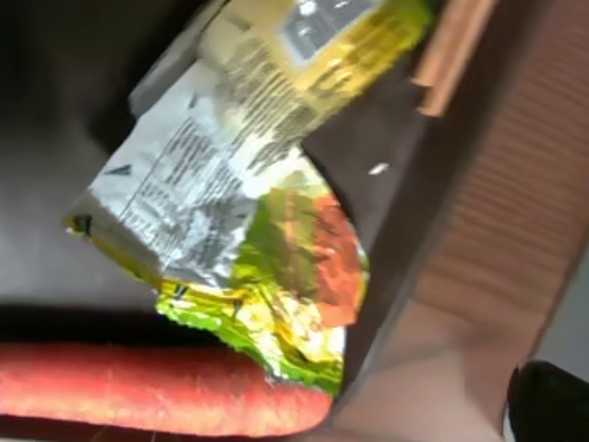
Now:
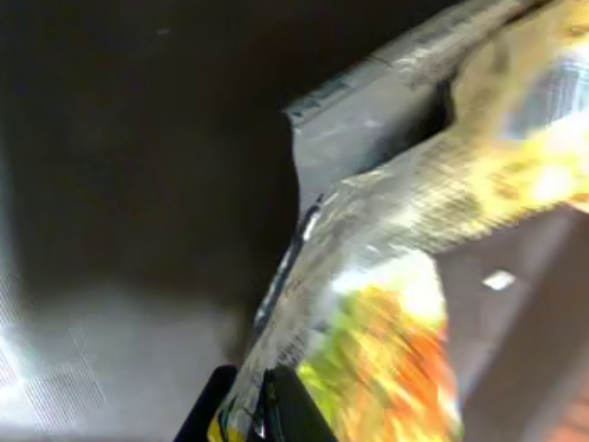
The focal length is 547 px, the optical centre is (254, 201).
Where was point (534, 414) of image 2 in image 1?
[412, 257]
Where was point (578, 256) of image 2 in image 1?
[432, 147]
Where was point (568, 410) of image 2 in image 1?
[441, 263]
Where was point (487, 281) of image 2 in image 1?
[371, 172]
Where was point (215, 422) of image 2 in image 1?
on the gripper
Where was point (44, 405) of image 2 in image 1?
[82, 270]
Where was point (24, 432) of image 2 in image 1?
[70, 289]
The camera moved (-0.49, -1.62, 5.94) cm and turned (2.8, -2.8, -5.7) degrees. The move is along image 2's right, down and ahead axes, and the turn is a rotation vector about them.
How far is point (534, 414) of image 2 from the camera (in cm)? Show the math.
Same point in image 1: (412, 257)
Lens distortion: small
Without the rotation = (412, 257) rotated by (-2.8, 2.8, 5.7) degrees = (435, 302)
Shift in y = 302 - 414 = -112 px
Pixels from centre = 302 - 201 = 101 px
Depth = (focal length × move down - pixels from centre × move ahead) / shift = (547 × (-1.62) - 101 × 5.94) / (-112) = (-886.14 - 599.94) / (-112) = -1486.08 / (-112) = 13.3 cm
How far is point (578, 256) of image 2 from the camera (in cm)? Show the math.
Same point in image 1: (432, 147)
Lens distortion: small
Without the rotation = (432, 147) rotated by (-2.8, 2.8, 5.7) degrees = (465, 193)
Shift in x = 465 - 578 = -113 px
Pixels from centre = 465 - 254 = 211 px
Depth = (focal length × move right - pixels from centre × move ahead) / shift = (547 × (-0.49) - 211 × 5.94) / (-113) = (-268.03 - 1253.34) / (-113) = -1521.37 / (-113) = 13.5 cm
